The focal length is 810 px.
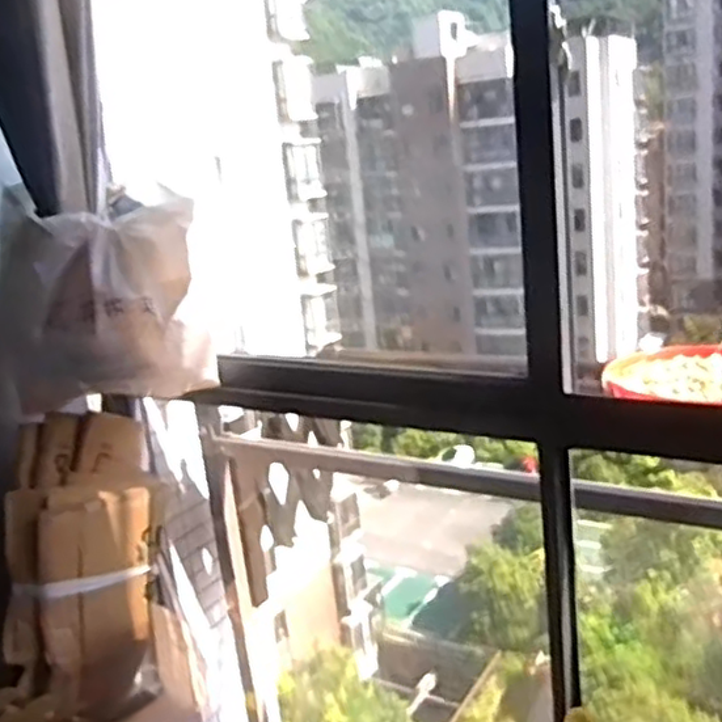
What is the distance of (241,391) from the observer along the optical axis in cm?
143.4

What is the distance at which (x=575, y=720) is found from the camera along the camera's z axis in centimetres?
104.5

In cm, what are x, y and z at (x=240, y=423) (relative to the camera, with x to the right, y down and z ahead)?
(-24.5, 12.8, 168.1)

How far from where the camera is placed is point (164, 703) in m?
1.349

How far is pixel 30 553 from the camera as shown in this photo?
1.307 metres

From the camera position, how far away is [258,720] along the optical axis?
6.053 ft

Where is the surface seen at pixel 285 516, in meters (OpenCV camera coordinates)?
(-0.175, 0.368, 1.930)

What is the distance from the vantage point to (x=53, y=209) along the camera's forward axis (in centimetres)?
125.4

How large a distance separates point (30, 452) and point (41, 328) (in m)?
0.221

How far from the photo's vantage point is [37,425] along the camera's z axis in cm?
133.8

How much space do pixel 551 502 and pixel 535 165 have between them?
47.1 cm

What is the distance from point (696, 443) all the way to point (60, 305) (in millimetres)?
946

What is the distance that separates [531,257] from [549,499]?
34.9cm

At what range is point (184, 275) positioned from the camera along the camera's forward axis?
1.254m

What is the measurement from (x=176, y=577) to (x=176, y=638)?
0.334 meters

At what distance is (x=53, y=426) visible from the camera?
1.366 meters

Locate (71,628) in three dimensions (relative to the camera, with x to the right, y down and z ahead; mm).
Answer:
(-472, 437, 1350)

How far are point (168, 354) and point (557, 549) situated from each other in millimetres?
658
